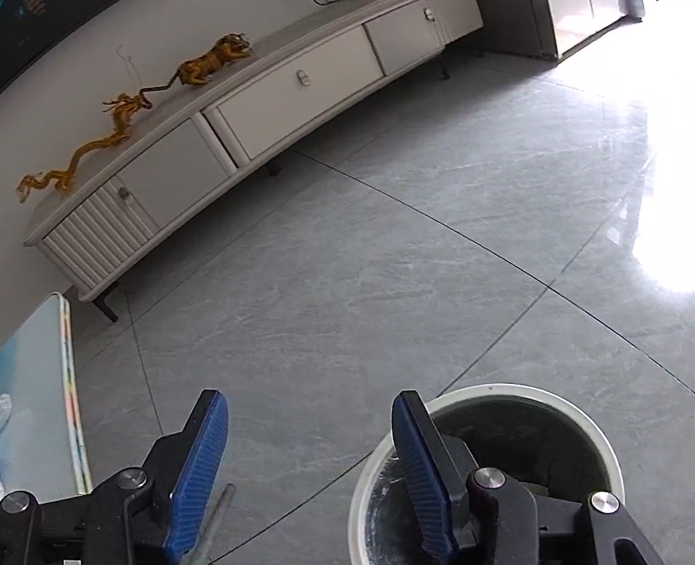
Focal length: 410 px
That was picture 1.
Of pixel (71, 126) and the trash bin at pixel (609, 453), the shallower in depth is the trash bin at pixel (609, 453).
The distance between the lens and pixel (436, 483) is 7.9 centimetres.
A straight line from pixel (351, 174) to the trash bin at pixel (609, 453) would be 106.6 centimetres long.
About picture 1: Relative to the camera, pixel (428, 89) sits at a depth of 144.4 centimetres.
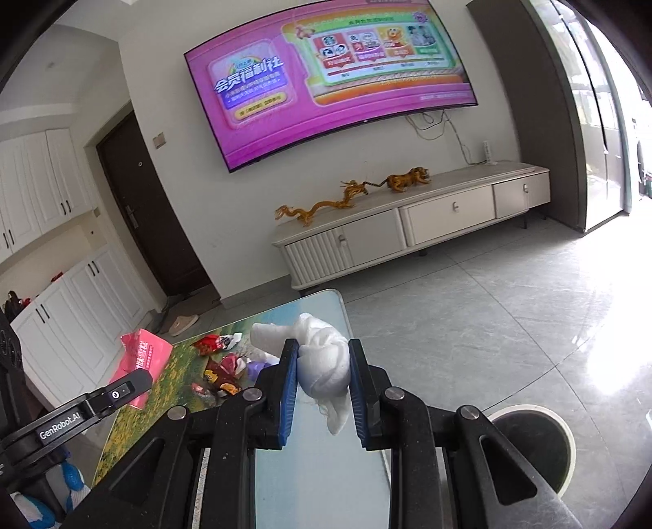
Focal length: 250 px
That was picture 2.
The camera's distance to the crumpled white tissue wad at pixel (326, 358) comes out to 10.5 centimetres.
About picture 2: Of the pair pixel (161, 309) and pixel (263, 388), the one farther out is pixel (161, 309).
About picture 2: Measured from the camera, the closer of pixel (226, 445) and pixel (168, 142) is pixel (226, 445).
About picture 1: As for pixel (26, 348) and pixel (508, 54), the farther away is pixel (508, 54).
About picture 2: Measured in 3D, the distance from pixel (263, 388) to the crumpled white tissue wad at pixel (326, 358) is 3.2 centimetres.
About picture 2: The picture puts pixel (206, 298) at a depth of 204.5 centimetres.
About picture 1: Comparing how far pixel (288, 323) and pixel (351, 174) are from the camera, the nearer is pixel (288, 323).
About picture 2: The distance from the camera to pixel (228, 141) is 111.4 centimetres.
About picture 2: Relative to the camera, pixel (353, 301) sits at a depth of 128.2 centimetres.
